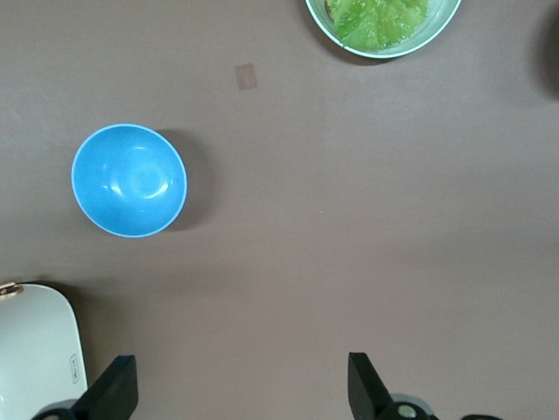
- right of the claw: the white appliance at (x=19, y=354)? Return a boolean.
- false
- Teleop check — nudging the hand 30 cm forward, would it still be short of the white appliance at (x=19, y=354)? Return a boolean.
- false
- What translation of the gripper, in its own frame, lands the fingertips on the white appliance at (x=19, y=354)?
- left by 26.9 cm / down by 10.4 cm / forward by 22.8 cm
